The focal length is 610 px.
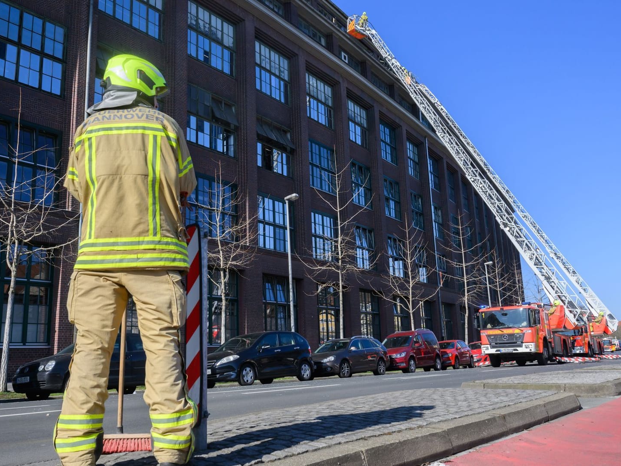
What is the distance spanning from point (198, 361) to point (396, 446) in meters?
1.51

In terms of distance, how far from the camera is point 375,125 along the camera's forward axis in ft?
143

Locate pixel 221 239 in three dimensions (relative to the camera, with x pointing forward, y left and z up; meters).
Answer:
(27.08, 3.94, -0.28)

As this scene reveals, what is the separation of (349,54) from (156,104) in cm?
4298

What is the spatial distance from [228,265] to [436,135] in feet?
113

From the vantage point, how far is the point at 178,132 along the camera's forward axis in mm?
3556

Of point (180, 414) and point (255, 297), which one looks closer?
point (180, 414)

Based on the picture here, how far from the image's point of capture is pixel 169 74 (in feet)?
88.1

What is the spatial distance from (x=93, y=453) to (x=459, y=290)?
55299mm

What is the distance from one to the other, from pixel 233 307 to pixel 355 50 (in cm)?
2346

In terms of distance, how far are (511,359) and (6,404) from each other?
872 inches

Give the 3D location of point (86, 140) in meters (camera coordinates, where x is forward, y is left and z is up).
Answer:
(3.48, 1.29, 0.53)

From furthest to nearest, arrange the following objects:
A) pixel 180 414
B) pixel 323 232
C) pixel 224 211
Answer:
pixel 323 232, pixel 224 211, pixel 180 414

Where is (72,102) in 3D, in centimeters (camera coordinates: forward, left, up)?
(2224, 875, 479)

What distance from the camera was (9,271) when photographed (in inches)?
778

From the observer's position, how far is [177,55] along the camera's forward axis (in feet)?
89.1

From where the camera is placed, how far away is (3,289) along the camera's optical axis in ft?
64.2

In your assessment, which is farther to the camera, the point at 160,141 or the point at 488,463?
the point at 488,463

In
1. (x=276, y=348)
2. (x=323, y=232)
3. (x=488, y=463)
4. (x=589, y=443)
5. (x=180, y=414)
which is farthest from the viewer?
(x=323, y=232)

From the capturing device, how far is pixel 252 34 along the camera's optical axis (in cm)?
3236

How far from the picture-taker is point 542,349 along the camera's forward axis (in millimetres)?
26928

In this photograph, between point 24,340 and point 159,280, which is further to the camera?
point 24,340

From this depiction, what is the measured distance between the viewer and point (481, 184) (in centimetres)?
5253
